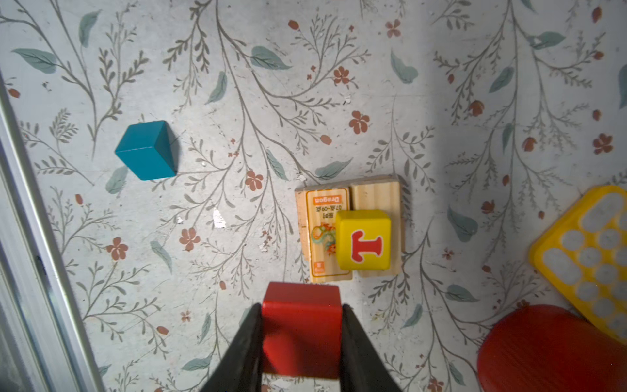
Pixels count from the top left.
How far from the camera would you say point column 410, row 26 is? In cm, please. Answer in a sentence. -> The camera sees point column 410, row 26 at a depth of 16.6 centimeters.
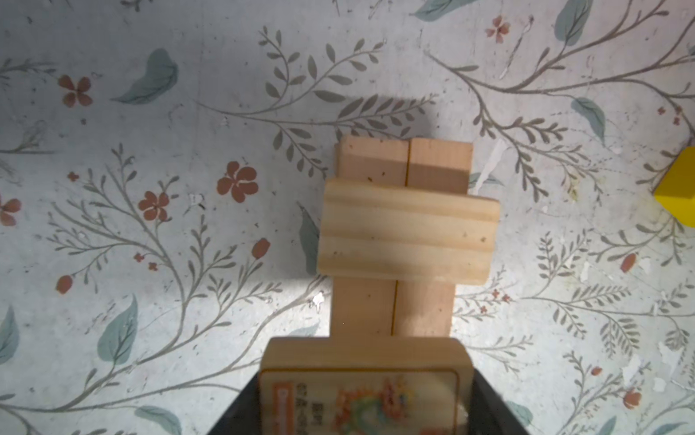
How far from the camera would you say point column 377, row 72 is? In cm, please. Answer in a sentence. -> The camera sees point column 377, row 72 at a depth of 13.1 centimeters.
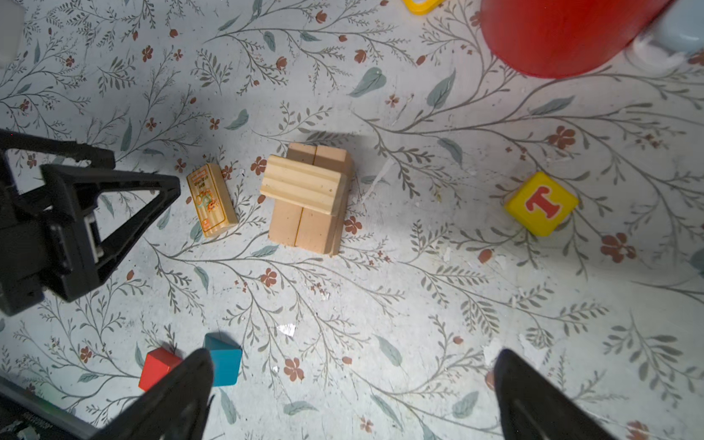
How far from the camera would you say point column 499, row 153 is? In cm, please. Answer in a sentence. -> The camera sees point column 499, row 153 at a depth of 20.6 centimeters.
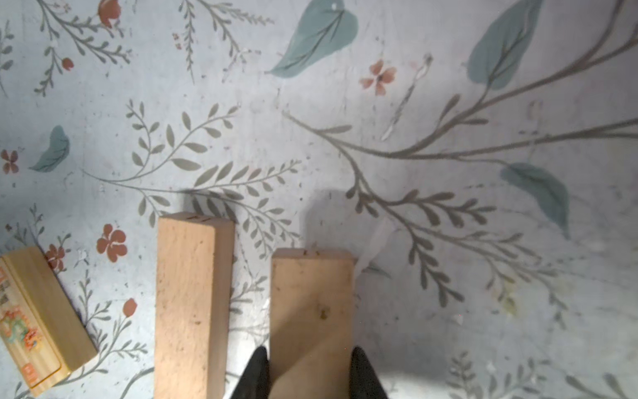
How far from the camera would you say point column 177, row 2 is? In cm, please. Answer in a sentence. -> The camera sees point column 177, row 2 at a depth of 10.9 centimeters.
